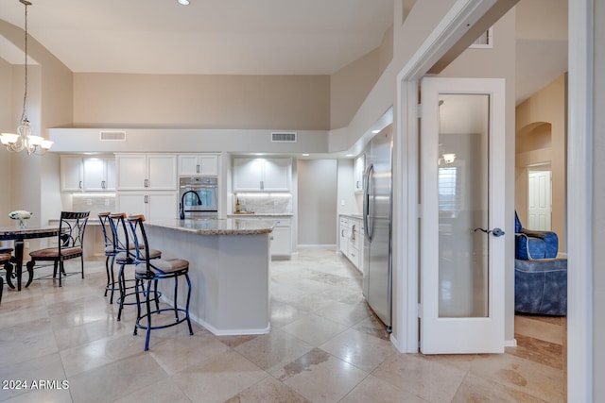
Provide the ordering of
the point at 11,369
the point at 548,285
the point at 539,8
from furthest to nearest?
the point at 539,8, the point at 548,285, the point at 11,369

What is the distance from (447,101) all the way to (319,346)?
232 centimetres

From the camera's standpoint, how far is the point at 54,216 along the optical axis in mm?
5574

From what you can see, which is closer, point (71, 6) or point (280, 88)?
point (71, 6)

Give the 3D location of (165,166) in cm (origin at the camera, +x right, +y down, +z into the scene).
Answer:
(-278, -71, 554)

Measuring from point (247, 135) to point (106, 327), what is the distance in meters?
3.93

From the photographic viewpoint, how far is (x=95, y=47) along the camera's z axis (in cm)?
527

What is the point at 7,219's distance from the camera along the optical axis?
5.21 m

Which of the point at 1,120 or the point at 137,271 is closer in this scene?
the point at 137,271

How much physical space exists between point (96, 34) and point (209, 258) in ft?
17.0

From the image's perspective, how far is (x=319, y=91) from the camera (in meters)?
6.00

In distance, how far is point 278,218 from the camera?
18.2 feet

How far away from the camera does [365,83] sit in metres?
5.46

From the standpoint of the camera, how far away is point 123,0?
400 centimetres

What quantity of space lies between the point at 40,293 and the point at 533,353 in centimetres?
543

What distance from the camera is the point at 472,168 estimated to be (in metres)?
2.28

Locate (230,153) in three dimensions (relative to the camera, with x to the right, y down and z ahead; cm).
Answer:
(-149, -99, 559)

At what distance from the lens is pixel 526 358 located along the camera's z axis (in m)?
2.13

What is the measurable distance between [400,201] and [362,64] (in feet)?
14.2

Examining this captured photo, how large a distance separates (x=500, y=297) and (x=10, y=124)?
8098mm

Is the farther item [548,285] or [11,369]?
[548,285]

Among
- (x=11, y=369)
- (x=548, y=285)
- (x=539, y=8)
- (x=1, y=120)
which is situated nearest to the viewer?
(x=11, y=369)

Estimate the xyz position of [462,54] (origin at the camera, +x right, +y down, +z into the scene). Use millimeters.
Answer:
(1337, -1230, 2270)
